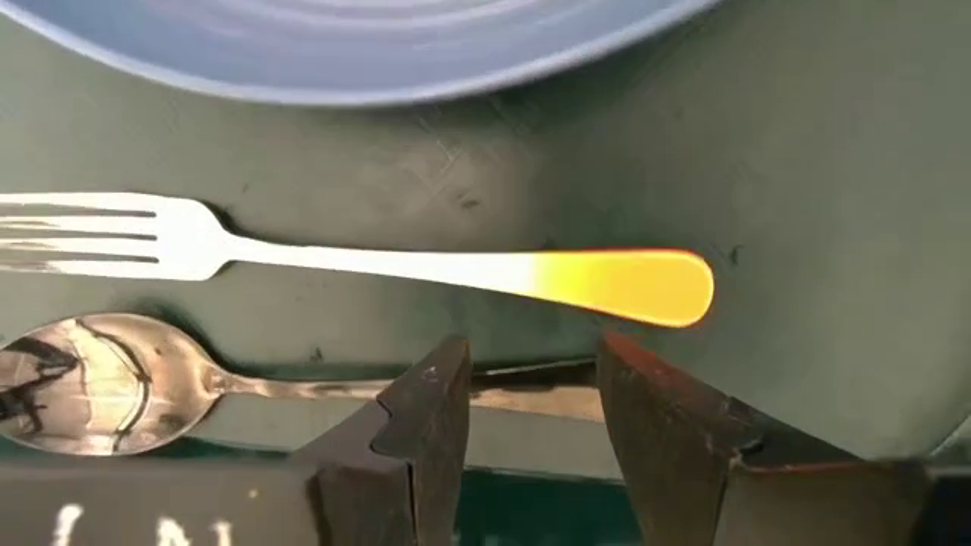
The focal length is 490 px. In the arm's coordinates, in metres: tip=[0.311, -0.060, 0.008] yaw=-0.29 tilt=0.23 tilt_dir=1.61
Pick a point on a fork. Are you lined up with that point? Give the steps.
Fork: pixel (163, 240)
Spot straight below the gripper: (534, 333)
Gap right in the image: about -0.107 m
Gap up in the image: about 0.026 m
Image right, in the arm's axes = (cos(yaw), sin(yaw)) = (cos(-0.29), sin(-0.29)) = (0.958, -0.286)
Image up, in the arm's axes = (-sin(yaw), cos(yaw)) = (0.286, 0.958)
Move = gap right * image right + gap up * image up = -0.107 * (0.958, -0.286) + 0.026 * (0.286, 0.958) = (-0.095, 0.056) m
Goal = tip + move = (0.311, -0.060) + (-0.095, 0.056) = (0.216, -0.004) m
Distance to move = sqrt((-0.095)^2 + 0.056^2) = 0.110 m
Lined up (within 0.02 m)? 0.110 >= 0.02, so no
